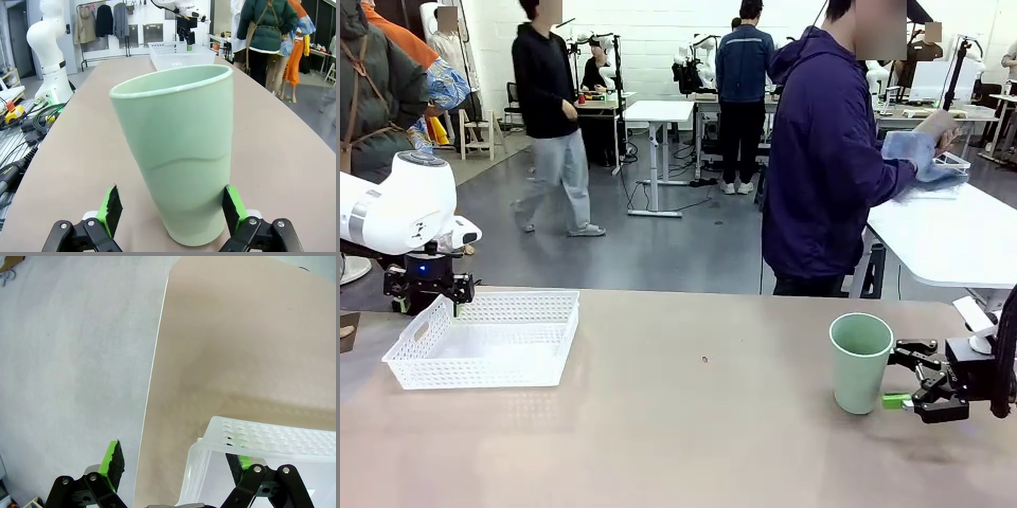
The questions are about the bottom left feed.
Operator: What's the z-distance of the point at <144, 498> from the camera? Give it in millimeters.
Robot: 226 mm
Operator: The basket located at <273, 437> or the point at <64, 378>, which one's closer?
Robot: The basket located at <273, 437>
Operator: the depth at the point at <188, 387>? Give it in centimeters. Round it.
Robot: 18 cm
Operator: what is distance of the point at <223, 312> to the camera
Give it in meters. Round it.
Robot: 0.16 m
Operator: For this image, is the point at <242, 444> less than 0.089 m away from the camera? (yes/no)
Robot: No
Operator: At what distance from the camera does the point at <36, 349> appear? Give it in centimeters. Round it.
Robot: 140 cm
